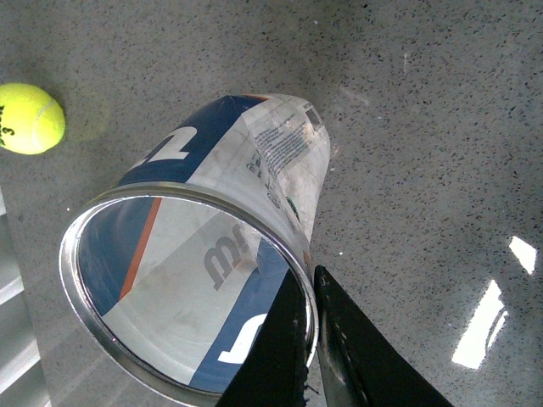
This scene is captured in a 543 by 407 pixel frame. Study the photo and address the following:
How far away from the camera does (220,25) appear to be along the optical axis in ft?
0.911

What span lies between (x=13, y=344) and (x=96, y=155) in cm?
39.3

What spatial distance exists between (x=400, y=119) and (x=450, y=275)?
143mm

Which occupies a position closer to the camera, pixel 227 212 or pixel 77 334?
pixel 227 212

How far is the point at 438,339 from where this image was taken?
32.0cm

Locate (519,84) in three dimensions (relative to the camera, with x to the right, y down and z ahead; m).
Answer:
(0.170, -0.085, 0.229)

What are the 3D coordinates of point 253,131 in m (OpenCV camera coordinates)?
(-0.007, -0.030, 0.130)

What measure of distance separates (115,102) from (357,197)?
25.6cm

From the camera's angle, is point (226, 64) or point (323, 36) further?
point (226, 64)

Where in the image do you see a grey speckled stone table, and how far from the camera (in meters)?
[423, 101], 0.251 meters

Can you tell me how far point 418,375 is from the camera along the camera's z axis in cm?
6.2

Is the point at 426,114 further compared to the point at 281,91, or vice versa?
the point at 281,91

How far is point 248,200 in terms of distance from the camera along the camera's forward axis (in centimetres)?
8.7

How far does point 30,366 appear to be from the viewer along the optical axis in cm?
58.4

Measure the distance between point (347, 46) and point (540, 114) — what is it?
14.3cm

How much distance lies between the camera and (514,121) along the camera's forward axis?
9.37 inches

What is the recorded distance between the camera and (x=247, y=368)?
0.062 metres

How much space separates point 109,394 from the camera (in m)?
0.538
